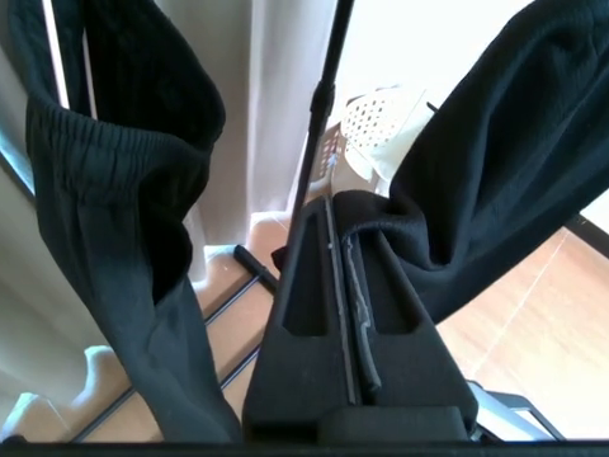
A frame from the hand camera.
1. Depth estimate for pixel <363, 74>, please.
1211mm
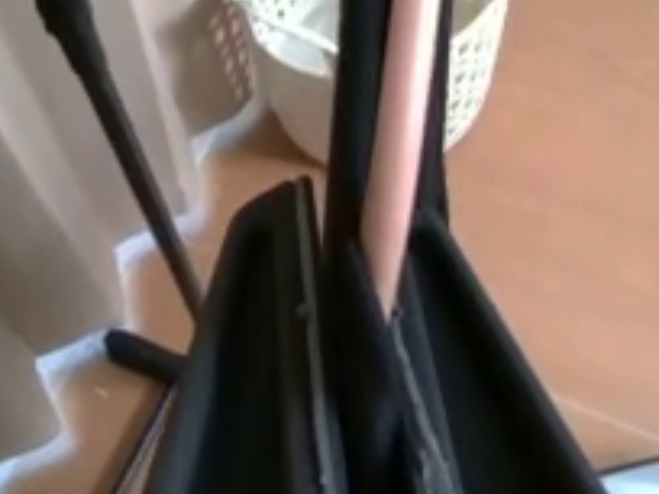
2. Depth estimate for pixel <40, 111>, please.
1178mm
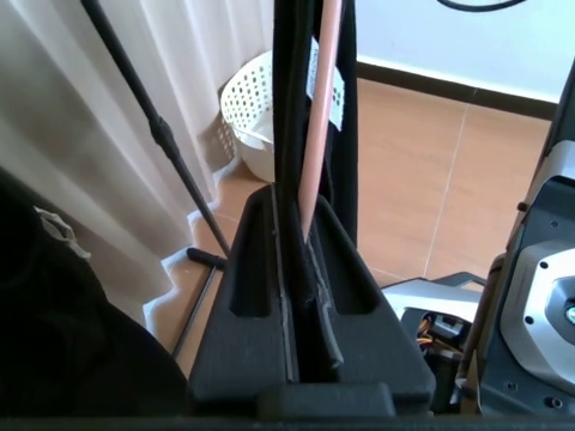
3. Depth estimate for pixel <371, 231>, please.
1457mm
